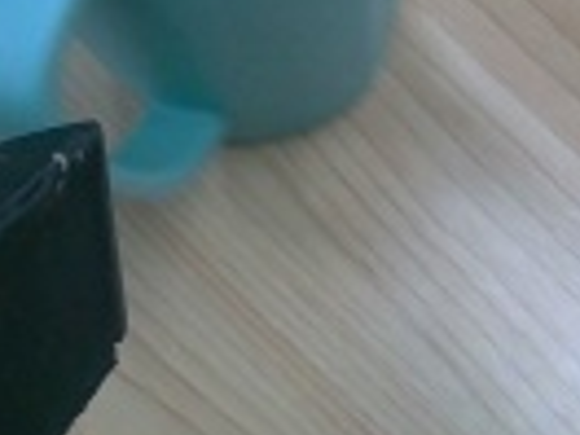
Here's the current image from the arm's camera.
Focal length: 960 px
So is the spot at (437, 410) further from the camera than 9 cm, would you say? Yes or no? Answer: Yes
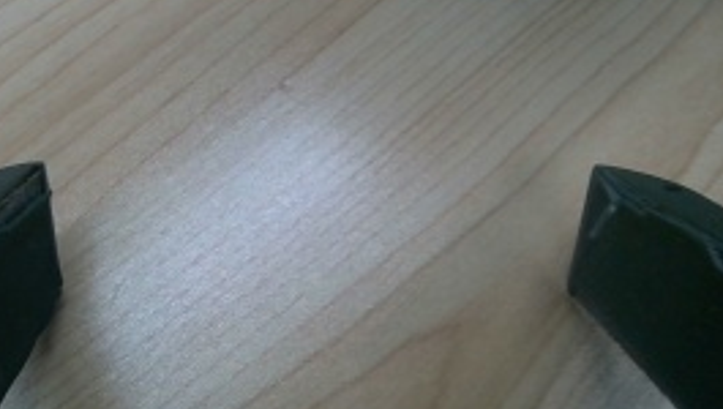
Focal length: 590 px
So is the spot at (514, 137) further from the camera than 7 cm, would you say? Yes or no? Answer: Yes
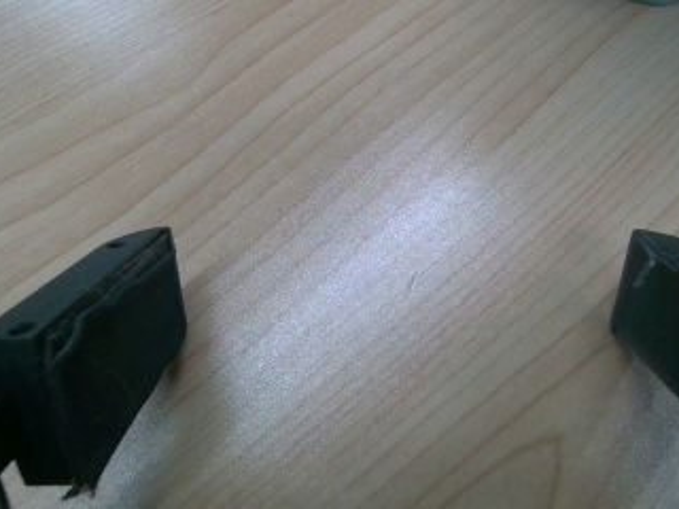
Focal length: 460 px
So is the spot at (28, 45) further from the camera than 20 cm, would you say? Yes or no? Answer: No
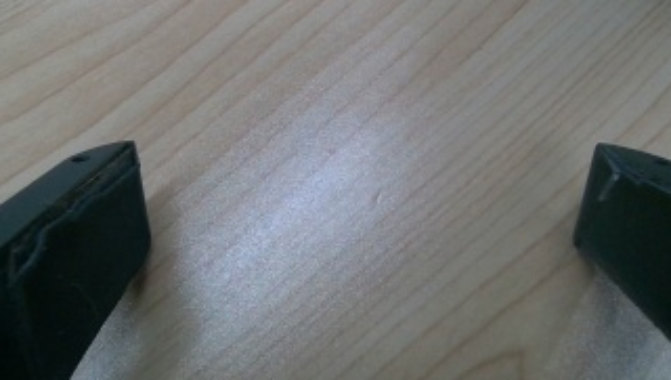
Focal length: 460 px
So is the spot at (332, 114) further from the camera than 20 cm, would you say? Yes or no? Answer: No
